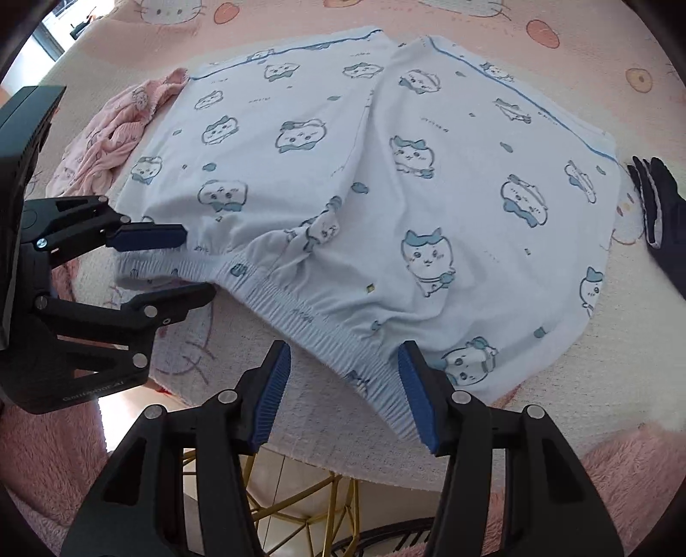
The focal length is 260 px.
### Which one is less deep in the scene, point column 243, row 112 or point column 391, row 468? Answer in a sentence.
It looks like point column 391, row 468 is nearer.

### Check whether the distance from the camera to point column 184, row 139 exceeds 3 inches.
yes

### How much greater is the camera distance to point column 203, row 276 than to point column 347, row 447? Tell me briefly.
About 0.9 inches.

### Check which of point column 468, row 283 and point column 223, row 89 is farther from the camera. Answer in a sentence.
It would be point column 223, row 89.

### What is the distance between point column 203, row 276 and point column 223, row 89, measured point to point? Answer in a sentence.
They're about 8.7 inches apart.

